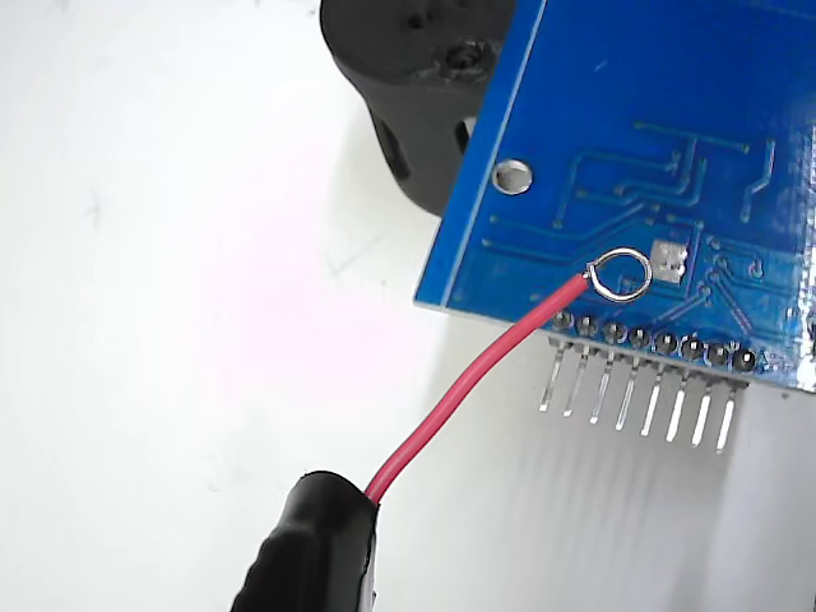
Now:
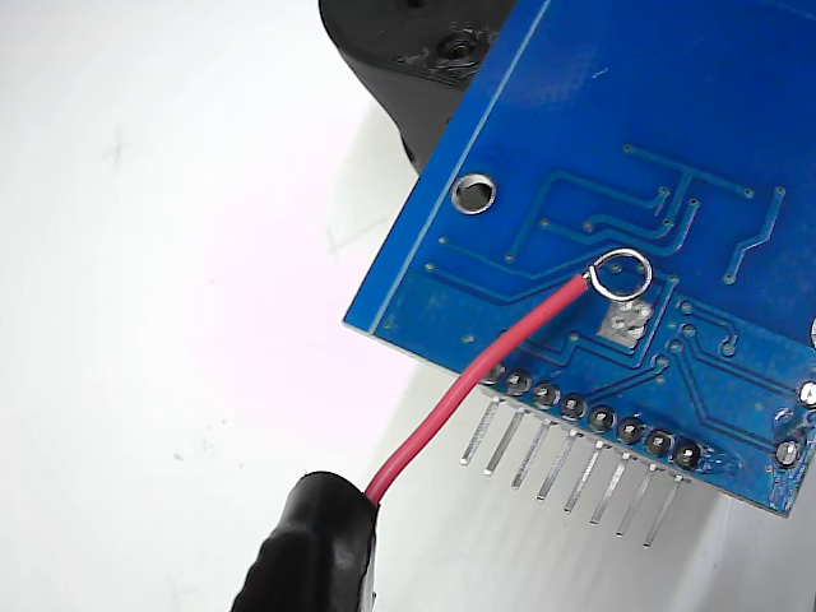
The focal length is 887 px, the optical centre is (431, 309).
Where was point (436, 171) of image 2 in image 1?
[474, 161]
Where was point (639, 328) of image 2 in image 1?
[680, 266]
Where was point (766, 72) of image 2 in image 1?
[739, 49]
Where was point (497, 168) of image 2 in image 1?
[529, 154]
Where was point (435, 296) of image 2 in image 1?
[497, 266]
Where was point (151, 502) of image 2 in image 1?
[188, 540]
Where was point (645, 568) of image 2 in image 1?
[683, 512]
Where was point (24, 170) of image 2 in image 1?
out of view
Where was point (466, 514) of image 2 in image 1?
[507, 494]
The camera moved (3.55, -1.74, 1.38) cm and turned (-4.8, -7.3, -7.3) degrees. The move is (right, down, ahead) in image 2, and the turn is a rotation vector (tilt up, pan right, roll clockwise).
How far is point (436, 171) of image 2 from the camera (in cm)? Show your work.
Match in image 1: (474, 161)
Lens distortion: small
Without the rotation = (474, 161) rotated by (4.8, 7.3, 7.3) degrees = (614, 95)
Shift in x = 614 − 436 = 178 px
Pixels from centre = 614 − 431 = 183 px
Depth = (focal length × move right − pixels from centre × move ahead) / shift = (887 × 3.55 − 183 × 1.38) / 178 = (3148.85 − 252.54) / 178 = 2896.31 / 178 = 16.3 cm
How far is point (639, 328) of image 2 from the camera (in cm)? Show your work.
Match in image 1: (680, 266)
Lens distortion: too large to triangulate
Estimated depth ≈ 14.2 cm
